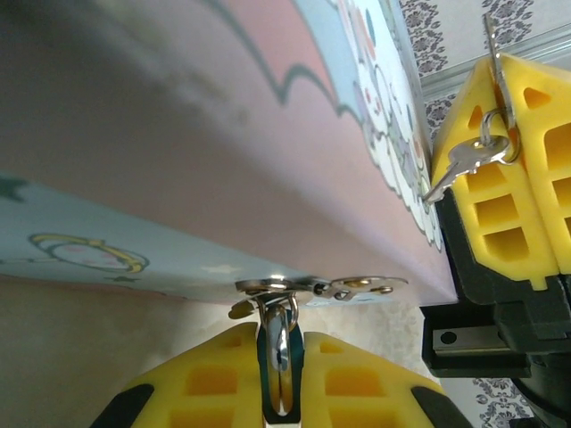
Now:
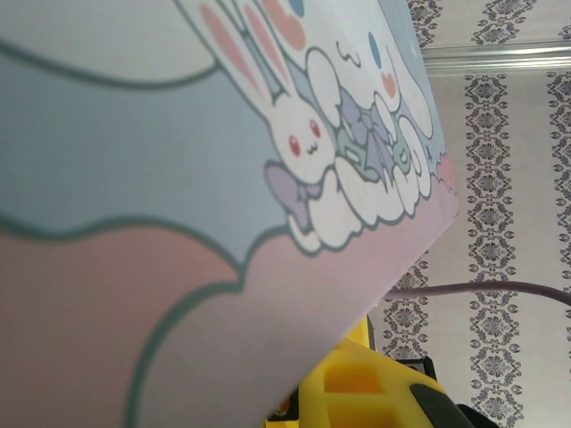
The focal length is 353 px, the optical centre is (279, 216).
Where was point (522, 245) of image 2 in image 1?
out of view
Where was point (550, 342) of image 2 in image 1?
out of view
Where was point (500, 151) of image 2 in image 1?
out of view
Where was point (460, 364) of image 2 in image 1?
out of view
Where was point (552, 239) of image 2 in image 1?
out of view
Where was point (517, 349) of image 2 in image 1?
out of view
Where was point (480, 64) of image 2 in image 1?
out of view
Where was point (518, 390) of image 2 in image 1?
out of view
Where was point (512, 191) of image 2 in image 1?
out of view
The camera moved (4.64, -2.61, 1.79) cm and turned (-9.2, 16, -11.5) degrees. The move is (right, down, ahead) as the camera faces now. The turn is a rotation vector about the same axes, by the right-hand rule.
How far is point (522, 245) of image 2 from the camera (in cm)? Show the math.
Same point in image 1: out of view, so can't triangulate
Estimated depth ≈ 57.1 cm
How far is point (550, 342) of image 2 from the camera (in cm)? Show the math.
Same point in image 1: out of view, so can't triangulate
Estimated depth ≈ 53.1 cm
